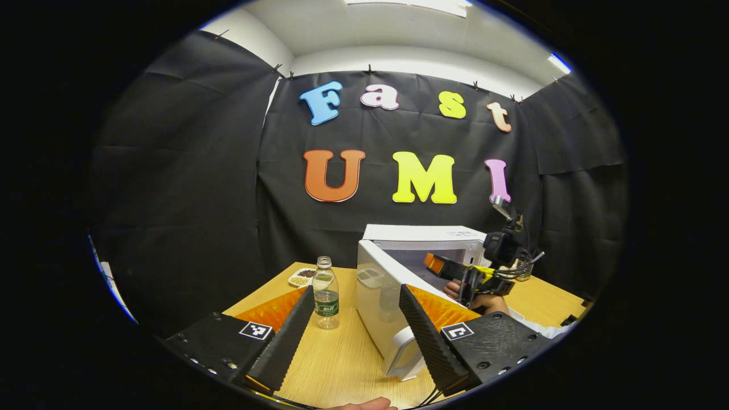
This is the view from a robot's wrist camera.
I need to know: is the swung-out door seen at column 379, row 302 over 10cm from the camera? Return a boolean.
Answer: True
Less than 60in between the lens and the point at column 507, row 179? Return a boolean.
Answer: True
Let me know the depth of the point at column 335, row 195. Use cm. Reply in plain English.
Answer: The point at column 335, row 195 lies at roughly 86.5cm from the camera.
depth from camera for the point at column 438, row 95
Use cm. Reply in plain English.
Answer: Measured from the camera, the point at column 438, row 95 is 84.0cm away.
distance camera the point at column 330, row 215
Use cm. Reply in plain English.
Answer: The distance between the lens and the point at column 330, row 215 is 86.4cm.
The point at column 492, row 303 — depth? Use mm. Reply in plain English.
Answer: The range from the camera to the point at column 492, row 303 is 162mm.
